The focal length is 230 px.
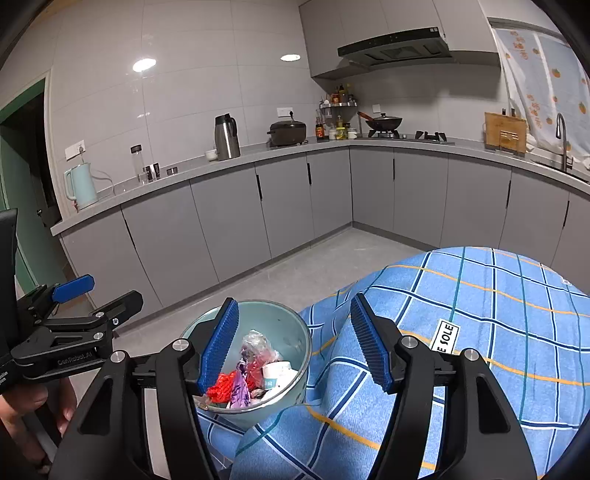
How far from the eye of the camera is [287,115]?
6.121 feet

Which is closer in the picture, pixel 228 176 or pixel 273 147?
pixel 228 176

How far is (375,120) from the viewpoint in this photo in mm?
1507

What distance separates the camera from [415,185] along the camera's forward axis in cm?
133.9

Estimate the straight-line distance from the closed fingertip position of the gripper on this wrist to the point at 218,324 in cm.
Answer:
4.8

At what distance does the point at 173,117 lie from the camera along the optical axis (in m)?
1.31

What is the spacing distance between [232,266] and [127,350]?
857mm

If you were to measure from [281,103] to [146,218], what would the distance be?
154.0 cm

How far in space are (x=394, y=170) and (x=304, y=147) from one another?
2.130 ft

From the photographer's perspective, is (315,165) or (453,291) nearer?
(453,291)

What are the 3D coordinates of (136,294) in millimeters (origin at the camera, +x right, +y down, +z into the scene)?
(-125, 42, 148)

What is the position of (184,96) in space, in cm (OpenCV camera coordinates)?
(-80.0, -107.7, 130.0)

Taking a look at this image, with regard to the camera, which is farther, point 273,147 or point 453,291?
point 273,147

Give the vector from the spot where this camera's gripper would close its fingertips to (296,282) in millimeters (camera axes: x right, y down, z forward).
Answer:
(25, 217, 1290)

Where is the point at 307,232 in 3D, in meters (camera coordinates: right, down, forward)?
(0.112, -0.068, 1.671)

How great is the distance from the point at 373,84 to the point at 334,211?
1.36 meters

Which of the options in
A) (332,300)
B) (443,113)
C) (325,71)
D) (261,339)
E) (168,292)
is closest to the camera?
(261,339)

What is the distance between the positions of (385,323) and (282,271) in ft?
4.78

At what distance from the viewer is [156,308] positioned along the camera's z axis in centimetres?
112.1

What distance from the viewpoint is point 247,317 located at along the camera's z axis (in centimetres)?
40.9

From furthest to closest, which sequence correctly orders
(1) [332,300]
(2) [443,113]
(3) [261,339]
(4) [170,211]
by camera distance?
(2) [443,113] > (4) [170,211] > (1) [332,300] > (3) [261,339]

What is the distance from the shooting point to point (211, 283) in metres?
1.32

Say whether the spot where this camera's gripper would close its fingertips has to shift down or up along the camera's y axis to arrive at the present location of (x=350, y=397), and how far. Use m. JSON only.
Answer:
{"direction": "down", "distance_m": 0.126}

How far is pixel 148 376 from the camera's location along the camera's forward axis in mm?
63

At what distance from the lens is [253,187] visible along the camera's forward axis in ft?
4.24

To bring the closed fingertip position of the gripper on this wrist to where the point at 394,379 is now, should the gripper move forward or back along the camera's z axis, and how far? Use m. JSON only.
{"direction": "back", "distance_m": 0.066}

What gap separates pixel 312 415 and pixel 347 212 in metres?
1.80
